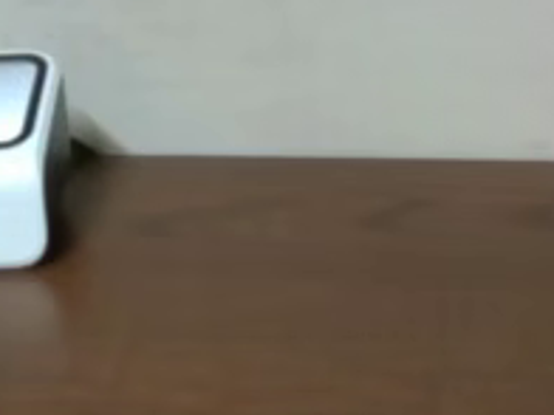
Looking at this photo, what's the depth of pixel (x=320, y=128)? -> about 60.9 centimeters
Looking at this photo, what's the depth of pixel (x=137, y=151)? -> about 62.7 centimeters
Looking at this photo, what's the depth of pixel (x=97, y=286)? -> about 47.7 centimeters
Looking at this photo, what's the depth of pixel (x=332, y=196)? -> about 56.7 centimeters
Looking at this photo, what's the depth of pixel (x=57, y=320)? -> about 44.6 centimeters
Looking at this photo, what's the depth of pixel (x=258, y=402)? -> about 38.7 centimeters
